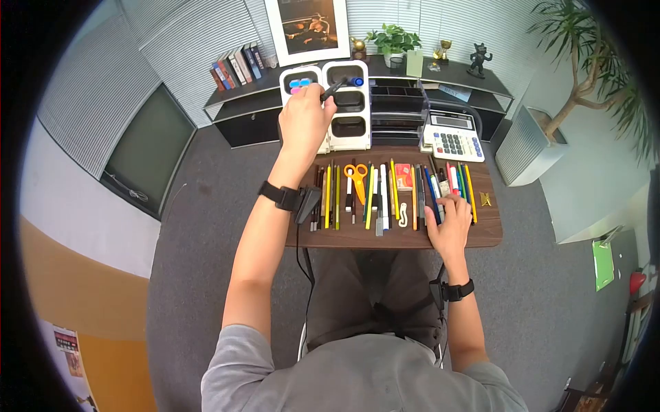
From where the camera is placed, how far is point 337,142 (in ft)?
1.69

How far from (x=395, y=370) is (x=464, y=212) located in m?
0.33

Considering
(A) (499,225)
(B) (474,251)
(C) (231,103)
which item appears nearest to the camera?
(A) (499,225)

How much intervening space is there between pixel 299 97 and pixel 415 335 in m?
0.58

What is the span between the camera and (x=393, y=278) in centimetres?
61.8

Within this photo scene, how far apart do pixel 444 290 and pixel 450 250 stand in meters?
0.10

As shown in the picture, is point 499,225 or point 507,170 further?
point 507,170

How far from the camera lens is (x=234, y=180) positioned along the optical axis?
144.6 cm

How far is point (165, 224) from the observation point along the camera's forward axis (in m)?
1.40

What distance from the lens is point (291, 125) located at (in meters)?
0.29

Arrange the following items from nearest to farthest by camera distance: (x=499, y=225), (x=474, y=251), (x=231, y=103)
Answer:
(x=499, y=225) < (x=474, y=251) < (x=231, y=103)

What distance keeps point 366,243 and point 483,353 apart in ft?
1.19

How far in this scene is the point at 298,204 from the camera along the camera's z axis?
1.128ft

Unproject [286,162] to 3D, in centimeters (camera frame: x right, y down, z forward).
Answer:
(-8.6, -8.3, 30.5)

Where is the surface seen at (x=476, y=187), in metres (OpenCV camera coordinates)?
(0.342, -0.077, 0.458)

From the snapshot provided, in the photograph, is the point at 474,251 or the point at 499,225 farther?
the point at 474,251

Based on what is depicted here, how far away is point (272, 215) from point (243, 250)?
0.241ft

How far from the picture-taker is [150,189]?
1236mm

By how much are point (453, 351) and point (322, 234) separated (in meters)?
0.39

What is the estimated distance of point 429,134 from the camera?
1.664 ft

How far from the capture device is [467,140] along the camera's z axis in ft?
1.61

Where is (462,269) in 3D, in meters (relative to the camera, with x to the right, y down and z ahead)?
(0.248, 0.108, 0.376)

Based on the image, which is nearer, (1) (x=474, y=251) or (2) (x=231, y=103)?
(1) (x=474, y=251)
